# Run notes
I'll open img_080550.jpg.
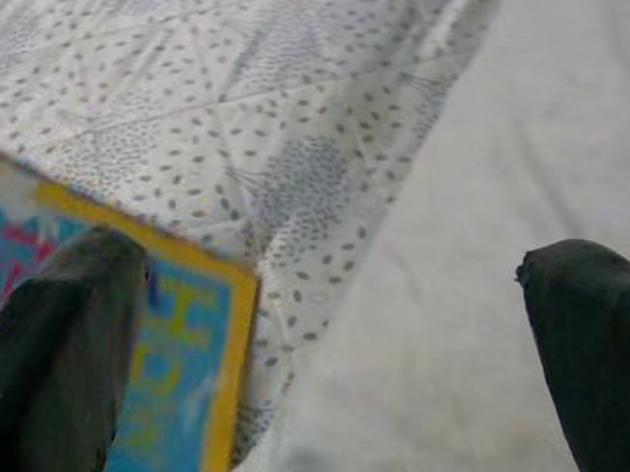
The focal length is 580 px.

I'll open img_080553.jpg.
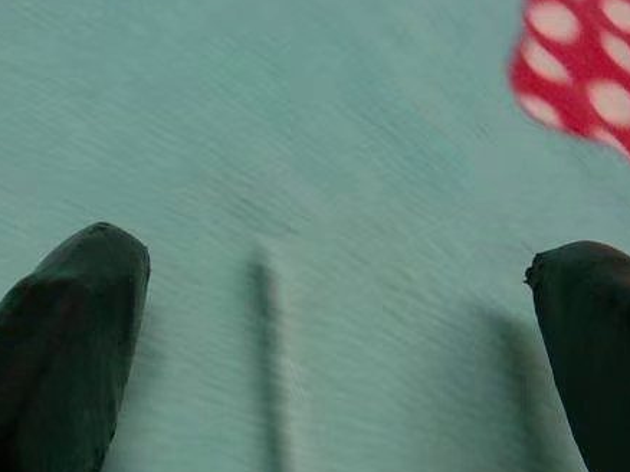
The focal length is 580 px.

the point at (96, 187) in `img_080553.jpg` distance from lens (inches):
4.6
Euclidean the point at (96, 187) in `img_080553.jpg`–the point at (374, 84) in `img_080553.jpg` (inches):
3.1
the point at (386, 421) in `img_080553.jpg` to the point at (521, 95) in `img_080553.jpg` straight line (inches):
4.4
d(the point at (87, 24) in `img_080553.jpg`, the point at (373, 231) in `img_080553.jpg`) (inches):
3.4
